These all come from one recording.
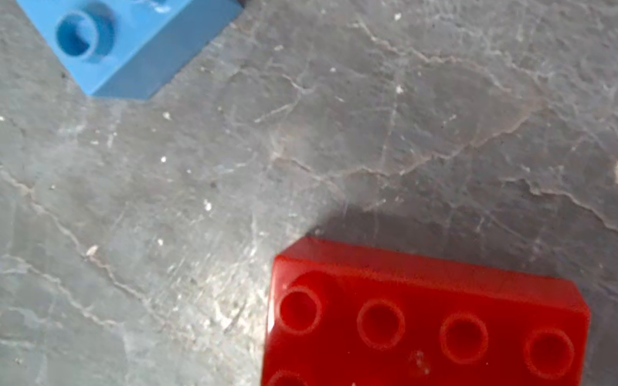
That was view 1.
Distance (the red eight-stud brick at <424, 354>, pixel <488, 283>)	0.7 in
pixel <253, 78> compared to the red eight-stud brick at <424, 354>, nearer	The red eight-stud brick at <424, 354>
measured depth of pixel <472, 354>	3.9 in
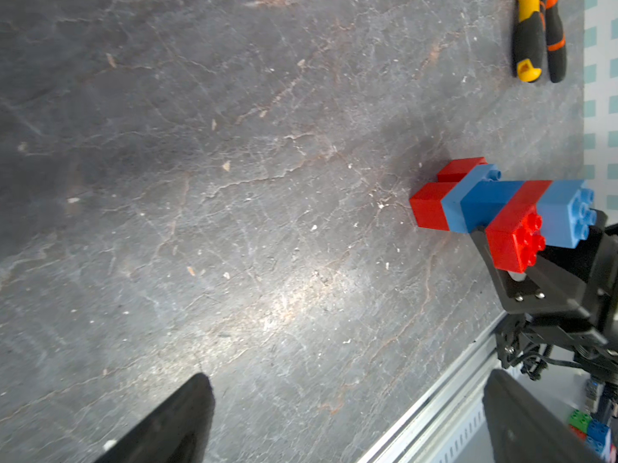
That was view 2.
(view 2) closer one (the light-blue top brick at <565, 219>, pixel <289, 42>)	The light-blue top brick at <565, 219>
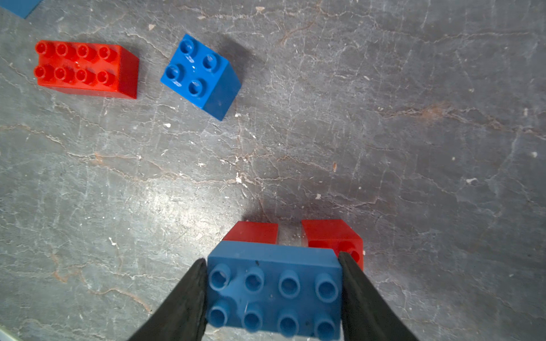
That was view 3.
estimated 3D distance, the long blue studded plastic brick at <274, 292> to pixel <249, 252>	0.8 in
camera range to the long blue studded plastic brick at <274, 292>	3.6 in
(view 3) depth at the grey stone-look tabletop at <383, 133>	5.8 in
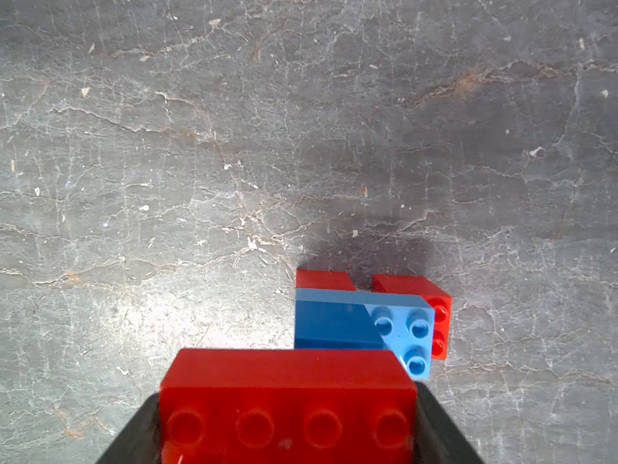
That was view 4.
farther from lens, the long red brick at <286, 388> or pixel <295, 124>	Pixel <295, 124>
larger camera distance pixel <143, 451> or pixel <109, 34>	Pixel <109, 34>
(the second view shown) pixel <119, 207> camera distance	6.8 in
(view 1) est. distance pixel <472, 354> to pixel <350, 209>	1.7 in
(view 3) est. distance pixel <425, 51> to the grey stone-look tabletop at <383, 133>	2.6 in
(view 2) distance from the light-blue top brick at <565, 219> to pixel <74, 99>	11.4 in
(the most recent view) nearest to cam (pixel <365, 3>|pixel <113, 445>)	Pixel <113, 445>
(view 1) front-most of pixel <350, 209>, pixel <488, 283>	Pixel <488, 283>
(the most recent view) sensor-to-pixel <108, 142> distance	8.1 in
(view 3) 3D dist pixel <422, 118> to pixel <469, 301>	5.4 in
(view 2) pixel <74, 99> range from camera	6.2 in
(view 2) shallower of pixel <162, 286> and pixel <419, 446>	Pixel <162, 286>
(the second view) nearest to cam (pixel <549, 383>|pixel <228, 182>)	Pixel <228, 182>
